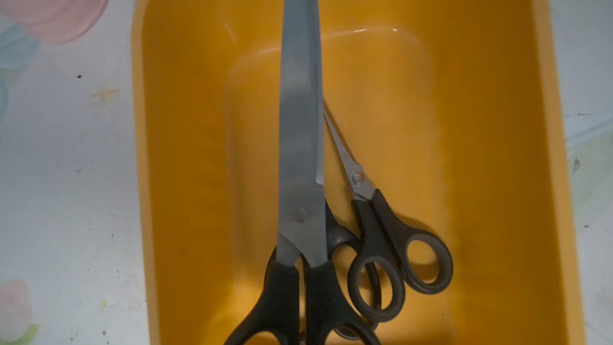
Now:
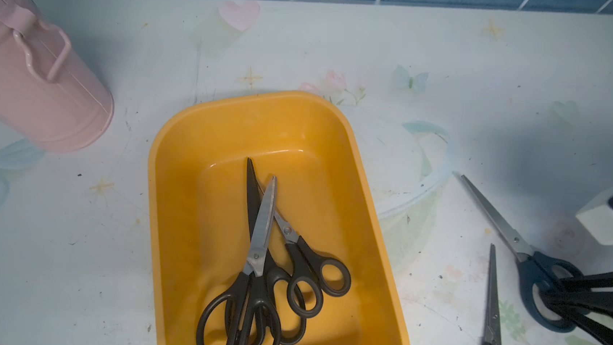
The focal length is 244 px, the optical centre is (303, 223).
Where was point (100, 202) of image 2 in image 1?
[104, 117]
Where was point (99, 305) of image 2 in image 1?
[112, 250]
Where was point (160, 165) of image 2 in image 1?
[153, 44]
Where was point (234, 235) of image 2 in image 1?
[275, 174]
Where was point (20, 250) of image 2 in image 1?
[26, 174]
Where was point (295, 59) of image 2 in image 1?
out of view
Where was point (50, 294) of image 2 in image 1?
[61, 230]
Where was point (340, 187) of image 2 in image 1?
[464, 98]
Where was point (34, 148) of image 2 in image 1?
[25, 38]
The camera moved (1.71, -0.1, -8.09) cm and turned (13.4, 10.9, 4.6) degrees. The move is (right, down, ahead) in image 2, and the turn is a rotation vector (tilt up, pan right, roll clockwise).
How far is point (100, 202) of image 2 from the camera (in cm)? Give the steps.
In image 1: (104, 117)
Lens distortion: small
Without the rotation = (104, 117) rotated by (-13.4, -10.9, -4.6) degrees = (24, 185)
Shift in x = 24 - 100 = -76 px
Pixels from centre = 24 - 303 = -279 px
Depth = (focal length * move right - pixels from centre * move ahead) / shift = (244 * 1.71 - (-279) * (-8.09)) / (-76) = (417.24 - 2257.11) / (-76) = -1839.87 / (-76) = 24.2 cm
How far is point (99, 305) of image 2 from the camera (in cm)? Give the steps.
In image 1: (112, 250)
Lens distortion: small
Without the rotation = (112, 250) rotated by (-13.4, -10.9, -4.6) degrees = (10, 345)
Shift in x = 10 - 99 = -89 px
Pixels from centre = 10 - 303 = -293 px
Depth = (focal length * move right - pixels from centre * move ahead) / shift = (244 * 1.71 - (-293) * (-8.09)) / (-89) = (417.24 - 2370.37) / (-89) = -1953.13 / (-89) = 21.9 cm
